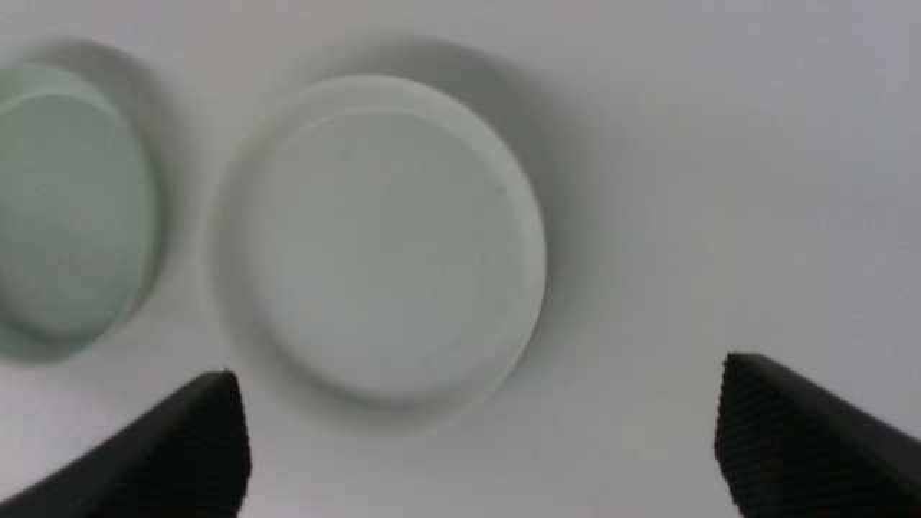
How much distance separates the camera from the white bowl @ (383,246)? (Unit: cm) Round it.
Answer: 34 centimeters
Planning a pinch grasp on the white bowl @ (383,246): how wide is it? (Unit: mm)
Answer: 185 millimeters
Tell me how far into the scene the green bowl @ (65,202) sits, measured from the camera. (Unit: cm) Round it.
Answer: 40 centimeters
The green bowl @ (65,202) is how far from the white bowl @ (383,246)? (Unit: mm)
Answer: 215 millimeters
